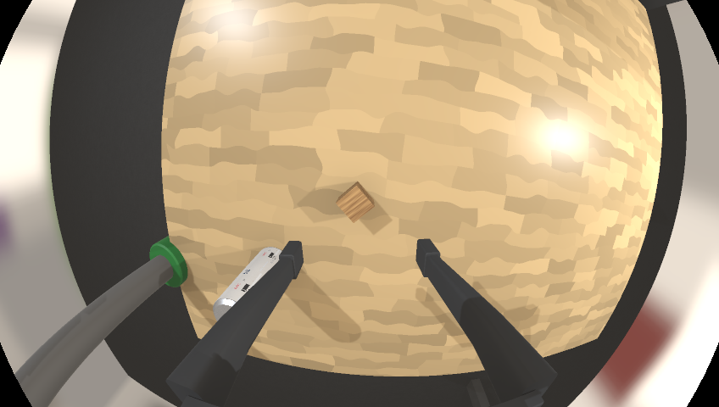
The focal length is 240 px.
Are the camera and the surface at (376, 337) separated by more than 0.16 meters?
Yes.

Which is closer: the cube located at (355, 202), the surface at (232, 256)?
cube located at (355, 202)

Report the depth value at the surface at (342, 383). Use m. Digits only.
1.656

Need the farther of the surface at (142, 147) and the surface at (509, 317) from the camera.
surface at (142, 147)

